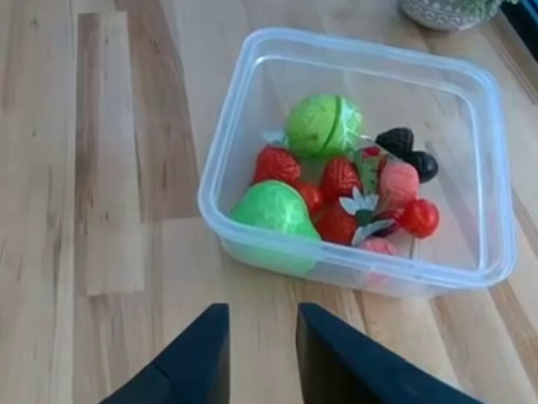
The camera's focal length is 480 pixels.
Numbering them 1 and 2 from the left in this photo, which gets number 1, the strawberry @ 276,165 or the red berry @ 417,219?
The strawberry
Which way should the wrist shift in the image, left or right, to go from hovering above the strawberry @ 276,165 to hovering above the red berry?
Right
